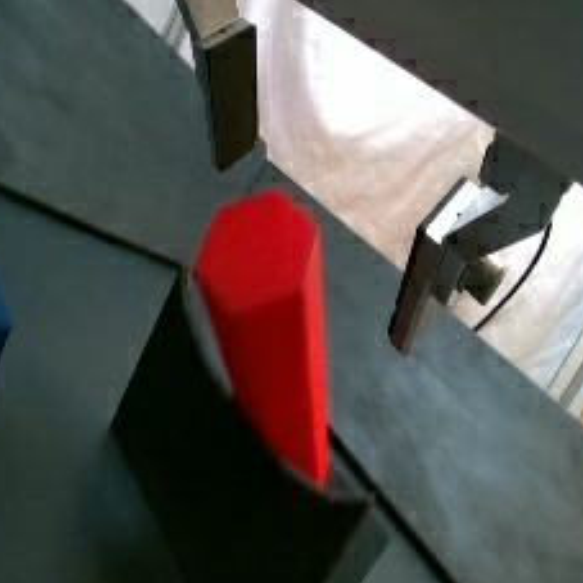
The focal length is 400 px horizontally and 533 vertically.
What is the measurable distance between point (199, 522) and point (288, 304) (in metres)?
0.095

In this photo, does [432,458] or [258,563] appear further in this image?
[432,458]

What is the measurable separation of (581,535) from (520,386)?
0.117 m

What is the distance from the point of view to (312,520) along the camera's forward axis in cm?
14.4

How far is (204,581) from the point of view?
0.163 metres

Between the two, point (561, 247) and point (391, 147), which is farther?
point (391, 147)

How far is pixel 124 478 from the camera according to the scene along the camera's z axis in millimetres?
186

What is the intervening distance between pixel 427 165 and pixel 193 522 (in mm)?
524

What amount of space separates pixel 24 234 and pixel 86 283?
52mm

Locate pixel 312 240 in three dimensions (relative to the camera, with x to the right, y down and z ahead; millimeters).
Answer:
(6, -12, 127)

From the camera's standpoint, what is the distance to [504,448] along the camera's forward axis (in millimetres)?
378

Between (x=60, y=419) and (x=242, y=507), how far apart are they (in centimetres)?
9.6

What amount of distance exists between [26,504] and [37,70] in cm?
31.2

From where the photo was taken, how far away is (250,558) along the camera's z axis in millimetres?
154

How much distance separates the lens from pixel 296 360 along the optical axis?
5.37 inches

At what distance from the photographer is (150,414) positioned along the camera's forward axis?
0.192 m

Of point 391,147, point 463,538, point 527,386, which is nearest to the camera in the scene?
point 463,538

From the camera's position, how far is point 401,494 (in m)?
0.349

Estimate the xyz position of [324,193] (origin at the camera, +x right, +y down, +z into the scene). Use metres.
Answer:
(0.054, -0.118, 0.653)

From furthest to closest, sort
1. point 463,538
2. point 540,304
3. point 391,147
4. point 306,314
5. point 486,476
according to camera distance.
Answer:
1. point 391,147
2. point 540,304
3. point 486,476
4. point 463,538
5. point 306,314

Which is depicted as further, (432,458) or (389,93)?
(389,93)

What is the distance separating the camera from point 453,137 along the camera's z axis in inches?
22.50

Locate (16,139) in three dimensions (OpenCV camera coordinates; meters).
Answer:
(-0.225, -0.093, 0.326)
